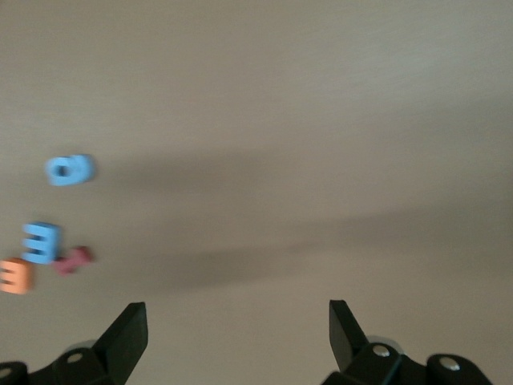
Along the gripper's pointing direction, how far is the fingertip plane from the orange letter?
0.116 m
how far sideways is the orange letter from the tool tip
Left 0.208 m
